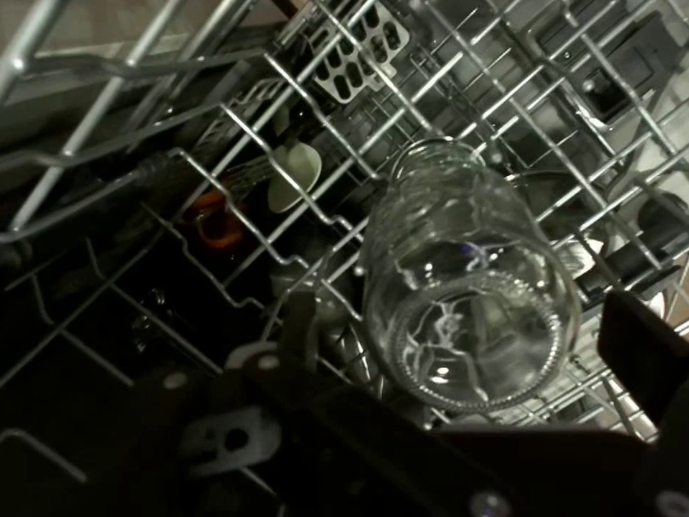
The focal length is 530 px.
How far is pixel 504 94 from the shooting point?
11.34 inches

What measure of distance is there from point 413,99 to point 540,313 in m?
0.160

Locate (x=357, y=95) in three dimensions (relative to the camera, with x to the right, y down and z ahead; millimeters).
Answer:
(13, -154, 500)

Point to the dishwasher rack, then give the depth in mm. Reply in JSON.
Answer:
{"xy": [660, 136], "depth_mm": 290}

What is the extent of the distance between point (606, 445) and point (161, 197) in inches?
12.86

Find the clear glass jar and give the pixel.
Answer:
(475, 215)

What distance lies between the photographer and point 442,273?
17.4 centimetres

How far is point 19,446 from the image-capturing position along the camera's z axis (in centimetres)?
23.1

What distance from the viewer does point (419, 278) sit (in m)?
0.178

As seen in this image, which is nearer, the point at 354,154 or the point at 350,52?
the point at 354,154

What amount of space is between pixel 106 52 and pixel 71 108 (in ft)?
0.136

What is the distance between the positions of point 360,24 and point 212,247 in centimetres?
24.9

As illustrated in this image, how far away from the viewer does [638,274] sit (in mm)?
295

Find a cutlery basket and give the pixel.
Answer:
(359, 53)

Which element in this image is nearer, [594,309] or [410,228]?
[410,228]

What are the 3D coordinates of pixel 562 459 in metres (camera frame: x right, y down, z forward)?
(0.037, 0.034, 0.088)

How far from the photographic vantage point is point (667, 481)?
7.2 centimetres

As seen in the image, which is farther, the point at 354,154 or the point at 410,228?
the point at 354,154

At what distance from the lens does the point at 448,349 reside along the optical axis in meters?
0.179

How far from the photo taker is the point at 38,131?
31.4 cm
